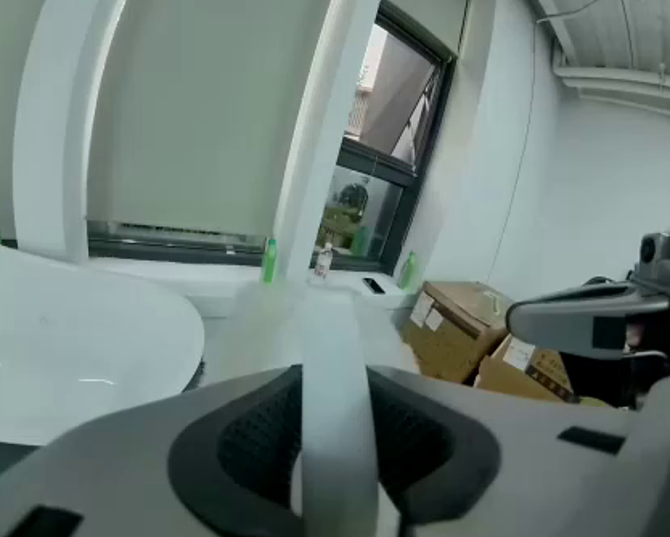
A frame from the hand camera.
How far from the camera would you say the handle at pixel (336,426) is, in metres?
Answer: Roughly 0.093 m from the viewpoint.
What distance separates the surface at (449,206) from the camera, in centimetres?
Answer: Its depth is about 121.0 cm.
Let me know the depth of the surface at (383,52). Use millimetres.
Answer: The surface at (383,52) sits about 1047 mm away.
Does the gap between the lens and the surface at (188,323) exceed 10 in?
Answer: yes
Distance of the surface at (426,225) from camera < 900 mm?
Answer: no
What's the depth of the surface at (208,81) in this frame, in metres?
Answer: Around 0.630 m.
